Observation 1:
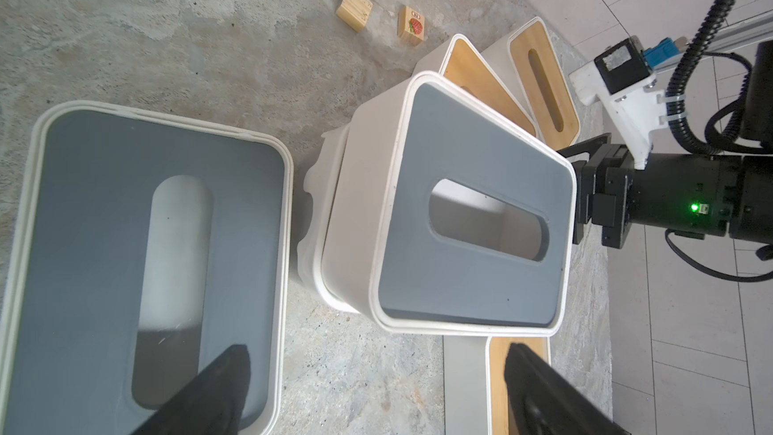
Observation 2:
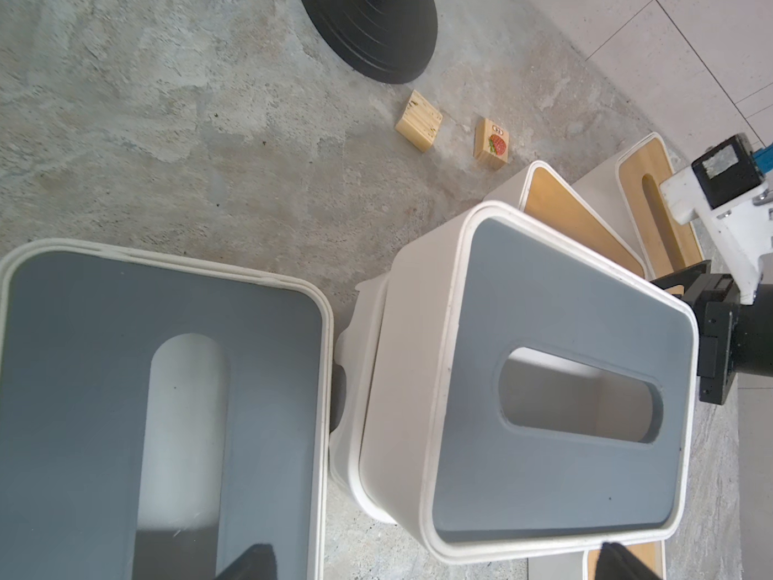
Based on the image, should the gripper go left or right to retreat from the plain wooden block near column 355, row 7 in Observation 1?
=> right
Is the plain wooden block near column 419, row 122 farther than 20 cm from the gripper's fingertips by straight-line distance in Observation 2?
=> yes
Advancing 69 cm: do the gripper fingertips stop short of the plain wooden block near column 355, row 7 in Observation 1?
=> no
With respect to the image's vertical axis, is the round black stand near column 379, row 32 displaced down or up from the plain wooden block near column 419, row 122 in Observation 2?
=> up
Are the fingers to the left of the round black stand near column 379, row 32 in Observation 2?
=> no
